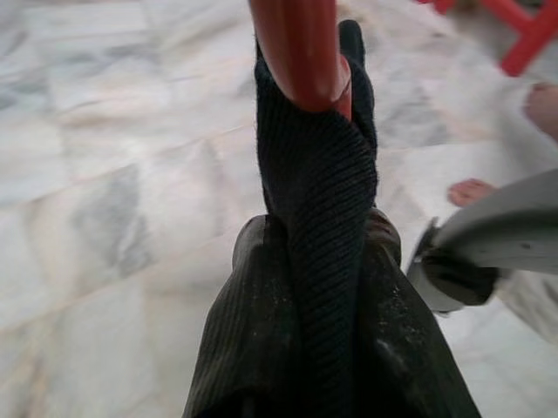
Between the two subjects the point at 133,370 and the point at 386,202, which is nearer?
the point at 133,370

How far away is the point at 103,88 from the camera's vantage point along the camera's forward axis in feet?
2.79

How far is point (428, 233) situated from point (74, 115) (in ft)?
2.70

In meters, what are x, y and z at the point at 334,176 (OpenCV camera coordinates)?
(0.009, -0.005, 0.060)

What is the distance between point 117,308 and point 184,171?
32.3cm

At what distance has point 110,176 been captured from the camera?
786 mm

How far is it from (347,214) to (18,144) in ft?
3.19

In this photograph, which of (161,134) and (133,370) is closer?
(133,370)

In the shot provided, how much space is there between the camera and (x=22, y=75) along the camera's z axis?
0.85 meters

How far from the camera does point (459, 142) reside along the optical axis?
0.88 m

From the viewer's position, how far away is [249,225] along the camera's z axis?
0.255 ft

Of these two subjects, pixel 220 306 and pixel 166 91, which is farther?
pixel 166 91

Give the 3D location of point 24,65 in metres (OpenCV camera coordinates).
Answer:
(-0.635, -0.349, 0.855)

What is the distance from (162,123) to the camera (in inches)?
32.93

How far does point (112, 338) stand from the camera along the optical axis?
0.66 meters

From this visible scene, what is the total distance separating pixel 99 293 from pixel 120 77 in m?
0.53

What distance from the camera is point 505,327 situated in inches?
29.99

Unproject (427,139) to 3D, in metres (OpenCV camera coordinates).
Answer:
(0.364, -0.170, 0.877)

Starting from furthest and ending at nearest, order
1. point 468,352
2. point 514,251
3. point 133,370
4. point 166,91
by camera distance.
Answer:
point 166,91, point 468,352, point 133,370, point 514,251

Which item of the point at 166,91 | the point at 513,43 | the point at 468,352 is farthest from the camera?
the point at 513,43

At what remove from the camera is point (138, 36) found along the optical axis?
91.3cm

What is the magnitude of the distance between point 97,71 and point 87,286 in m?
0.53

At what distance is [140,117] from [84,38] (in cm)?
28.5
